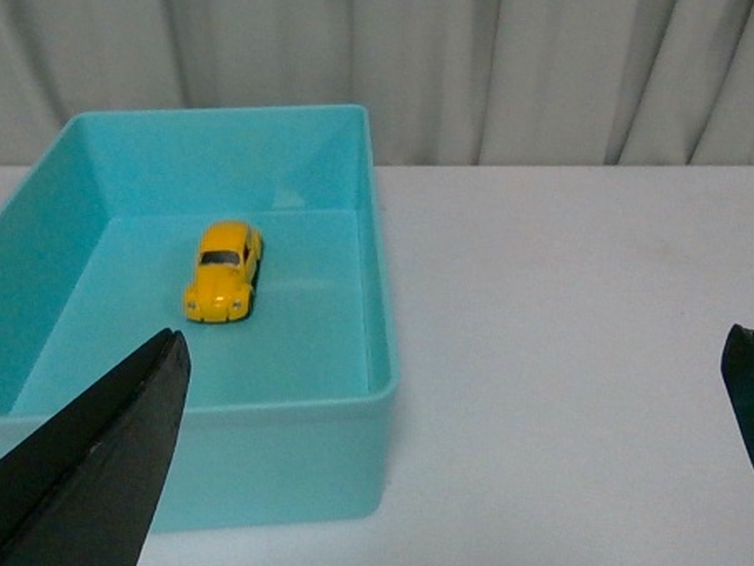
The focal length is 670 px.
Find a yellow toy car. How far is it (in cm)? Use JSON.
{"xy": [217, 297], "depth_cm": 45.8}
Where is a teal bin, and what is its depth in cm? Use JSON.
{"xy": [80, 268], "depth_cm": 51.8}
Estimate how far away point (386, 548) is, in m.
0.338
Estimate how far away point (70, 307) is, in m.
0.487
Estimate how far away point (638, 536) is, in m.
0.345
